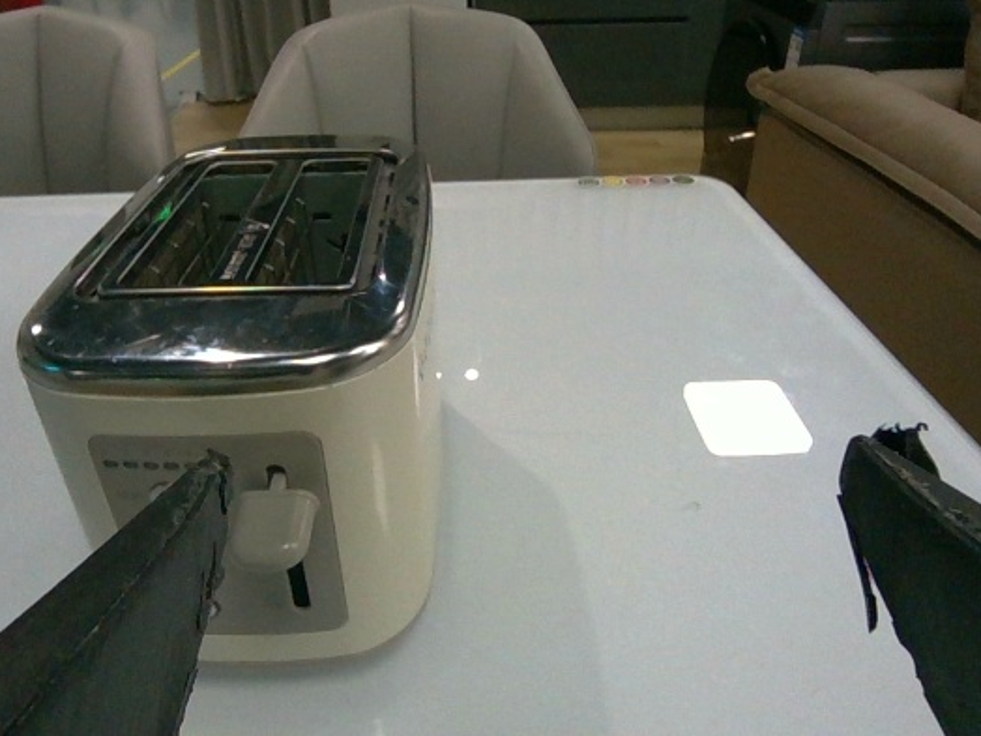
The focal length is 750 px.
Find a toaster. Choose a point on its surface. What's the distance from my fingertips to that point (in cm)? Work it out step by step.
Where the fingertips would meet: pixel (503, 462), depth ≈ 10.0 cm
Toaster: pixel (244, 315), depth ≈ 26.8 cm
Ahead = object depth − fingertip depth = 26.8 − 10.0 = 16.8 cm
Right of the fingertips ≈ -8.0 cm
Down from the fingertips ≈ -1.5 cm
Straight-line distance = √(ahead² + right² + down²) = √(16.8² + (-8.0)² + (-1.5)²) = 18.7 cm
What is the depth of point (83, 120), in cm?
102.8
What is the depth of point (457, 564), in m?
0.41
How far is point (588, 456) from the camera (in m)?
0.48
